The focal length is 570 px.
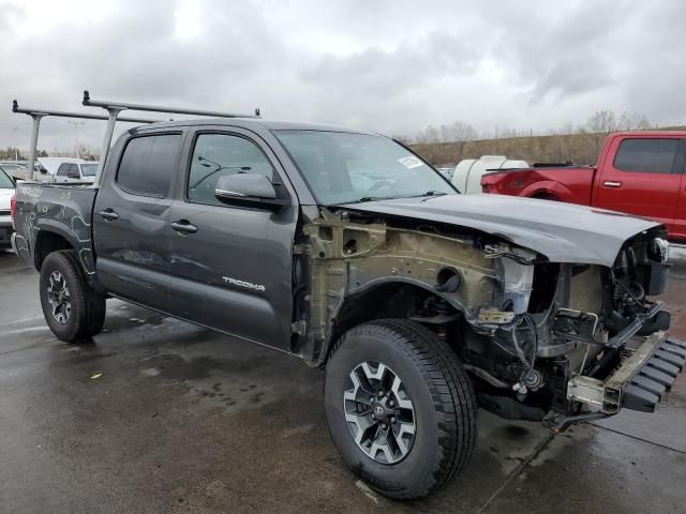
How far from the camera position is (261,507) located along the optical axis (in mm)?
2738

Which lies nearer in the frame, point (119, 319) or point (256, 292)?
point (256, 292)

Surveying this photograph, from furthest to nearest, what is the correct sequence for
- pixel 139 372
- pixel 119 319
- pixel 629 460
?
pixel 119 319 > pixel 139 372 > pixel 629 460

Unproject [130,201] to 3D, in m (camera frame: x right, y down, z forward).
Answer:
(-1.57, -0.41, 4.19)

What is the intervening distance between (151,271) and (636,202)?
6.76 meters

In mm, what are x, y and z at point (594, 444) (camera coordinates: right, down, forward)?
(1473, 1102, 3332)

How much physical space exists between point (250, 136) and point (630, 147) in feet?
21.8

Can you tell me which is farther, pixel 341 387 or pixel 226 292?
pixel 226 292

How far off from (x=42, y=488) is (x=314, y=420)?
155 cm

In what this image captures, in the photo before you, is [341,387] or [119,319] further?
[119,319]

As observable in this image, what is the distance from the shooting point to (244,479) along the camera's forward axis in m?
2.97

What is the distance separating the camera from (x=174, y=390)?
13.5ft

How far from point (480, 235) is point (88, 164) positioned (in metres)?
16.4

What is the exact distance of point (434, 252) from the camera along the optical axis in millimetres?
2707

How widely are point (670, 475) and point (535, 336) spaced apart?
1309 millimetres

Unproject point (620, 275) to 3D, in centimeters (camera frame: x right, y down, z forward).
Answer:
(147, 10, 302)

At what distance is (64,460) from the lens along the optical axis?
3.13 meters

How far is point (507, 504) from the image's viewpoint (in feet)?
9.00

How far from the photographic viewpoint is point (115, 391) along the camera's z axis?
13.4 ft

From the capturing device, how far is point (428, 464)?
2529 millimetres

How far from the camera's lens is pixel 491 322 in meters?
2.44

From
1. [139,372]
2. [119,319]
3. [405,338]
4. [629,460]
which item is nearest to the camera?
[405,338]

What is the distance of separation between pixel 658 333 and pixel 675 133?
603 cm
